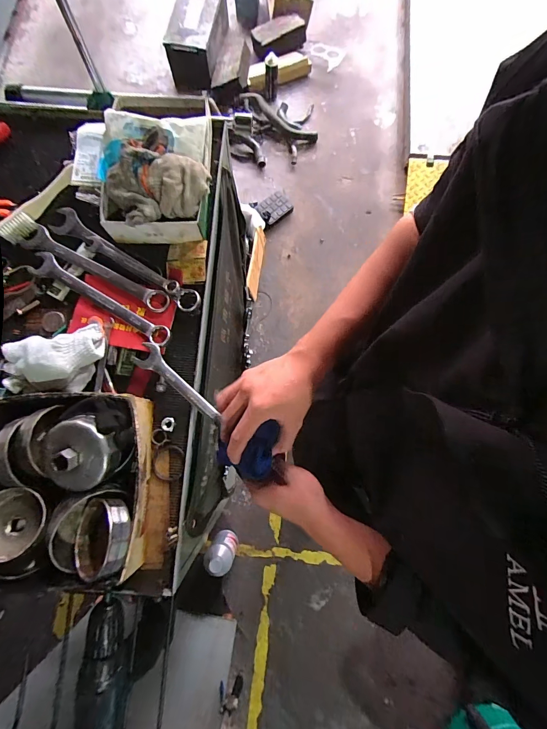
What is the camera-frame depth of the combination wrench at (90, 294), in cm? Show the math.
Edge pixels: (41, 263), (169, 337)
Physical span across the line of sight: about 21.3 cm
Span in the image = sqrt((169 - 41)^2 + (337 - 263)^2) = 148 px
Focal length: about 330 px
Depth = focal length * physical span / span in the image = 330 * 21.3 / 148 = 47.5 cm
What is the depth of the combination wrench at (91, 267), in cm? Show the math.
Edge pixels: (35, 233), (162, 295)
Physical span across the line of sight: about 20.8 cm
Span in the image = sqrt((162 - 35)^2 + (295 - 233)^2) = 141 px
Depth = focal length * physical span / span in the image = 330 * 20.8 / 141 = 48.7 cm
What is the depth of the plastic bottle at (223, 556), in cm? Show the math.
Edge pixels: (229, 529), (212, 577)
Physical span across the line of sight: about 18.1 cm
Span in the image = sqrt((229 - 212)^2 + (577 - 529)^2) = 51 px
Depth = focal length * physical span / span in the image = 330 * 18.1 / 51 = 117.1 cm
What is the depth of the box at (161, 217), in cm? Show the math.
Edge pixels: (153, 117), (153, 244)
Physical span across the line of sight: about 18.4 cm
Span in the image = 244 - 117 = 127 px
Depth = focal length * physical span / span in the image = 330 * 18.4 / 127 = 47.8 cm
